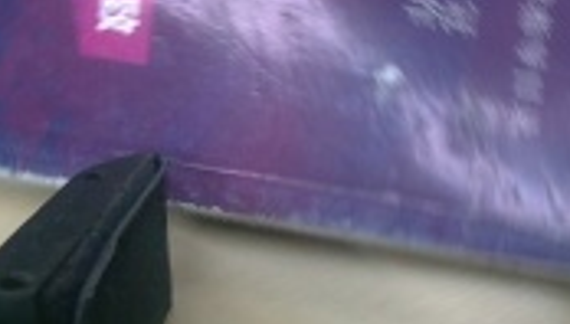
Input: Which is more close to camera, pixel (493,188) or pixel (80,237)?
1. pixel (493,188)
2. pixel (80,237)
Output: 2
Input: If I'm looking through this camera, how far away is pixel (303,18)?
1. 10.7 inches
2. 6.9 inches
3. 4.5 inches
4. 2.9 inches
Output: 3
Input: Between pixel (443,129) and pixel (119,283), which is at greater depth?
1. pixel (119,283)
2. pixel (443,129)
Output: 2
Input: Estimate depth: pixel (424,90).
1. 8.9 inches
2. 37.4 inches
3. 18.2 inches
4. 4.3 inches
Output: 4
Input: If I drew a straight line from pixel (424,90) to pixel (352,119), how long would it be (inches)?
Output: 0.5 inches
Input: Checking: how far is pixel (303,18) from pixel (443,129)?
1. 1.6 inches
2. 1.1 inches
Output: 2
